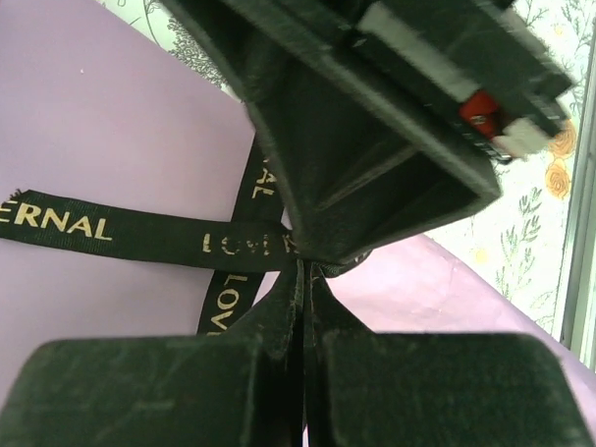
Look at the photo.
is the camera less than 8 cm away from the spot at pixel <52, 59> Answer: No.
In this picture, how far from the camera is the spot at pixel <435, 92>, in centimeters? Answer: Approx. 7.9 cm.
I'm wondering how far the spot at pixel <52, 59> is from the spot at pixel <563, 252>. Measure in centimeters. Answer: Approx. 37.0 cm.
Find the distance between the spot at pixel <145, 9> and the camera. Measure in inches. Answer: Approx. 9.2 in.
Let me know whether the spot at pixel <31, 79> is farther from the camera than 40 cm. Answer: No.
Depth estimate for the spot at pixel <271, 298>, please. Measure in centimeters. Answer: Approx. 10.5 cm.
